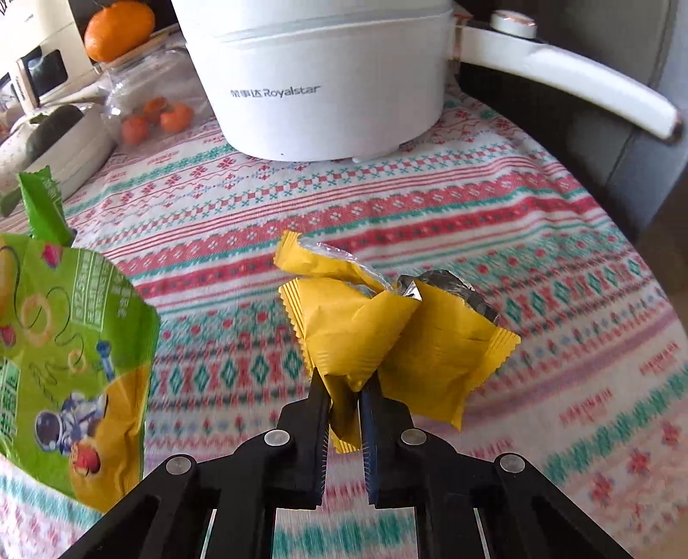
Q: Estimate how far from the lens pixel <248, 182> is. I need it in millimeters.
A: roughly 227 mm
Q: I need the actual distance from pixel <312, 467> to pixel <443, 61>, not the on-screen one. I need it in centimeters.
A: roughly 25.6 cm
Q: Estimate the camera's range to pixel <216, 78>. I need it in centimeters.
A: roughly 14.9 cm
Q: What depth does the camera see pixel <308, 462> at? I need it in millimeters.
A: roughly 66 mm
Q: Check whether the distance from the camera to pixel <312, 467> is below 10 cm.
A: yes
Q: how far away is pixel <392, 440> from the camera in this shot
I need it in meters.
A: roughly 0.073 m
